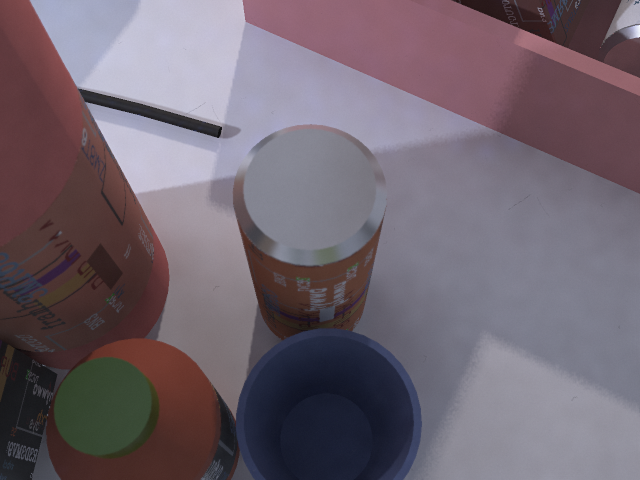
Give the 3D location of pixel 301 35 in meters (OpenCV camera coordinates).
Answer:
(-0.010, -0.114, 0.429)

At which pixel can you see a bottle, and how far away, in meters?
(140, 418), 0.237 meters

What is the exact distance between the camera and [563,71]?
35.2 centimetres

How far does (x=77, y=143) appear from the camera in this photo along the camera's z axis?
24.0 centimetres

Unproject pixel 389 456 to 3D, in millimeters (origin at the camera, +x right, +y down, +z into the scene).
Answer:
(28, 89, 316)

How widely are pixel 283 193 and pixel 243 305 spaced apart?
136 millimetres

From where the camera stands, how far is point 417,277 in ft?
1.282

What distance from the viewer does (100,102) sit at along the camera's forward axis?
1.377 ft

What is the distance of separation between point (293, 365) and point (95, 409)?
101mm

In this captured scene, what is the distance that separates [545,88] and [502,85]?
0.074ft

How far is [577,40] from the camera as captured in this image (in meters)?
0.438

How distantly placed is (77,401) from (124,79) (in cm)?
24.0

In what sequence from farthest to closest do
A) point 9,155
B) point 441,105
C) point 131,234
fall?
point 441,105, point 131,234, point 9,155

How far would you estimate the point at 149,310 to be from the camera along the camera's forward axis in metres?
0.364

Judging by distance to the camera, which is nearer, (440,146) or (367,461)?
(367,461)

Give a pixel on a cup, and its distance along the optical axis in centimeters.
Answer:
(328, 411), 36.3 centimeters

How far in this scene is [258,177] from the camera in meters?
0.262

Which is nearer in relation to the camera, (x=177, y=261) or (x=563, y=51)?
(x=563, y=51)

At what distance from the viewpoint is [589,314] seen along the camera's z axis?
1.261 feet
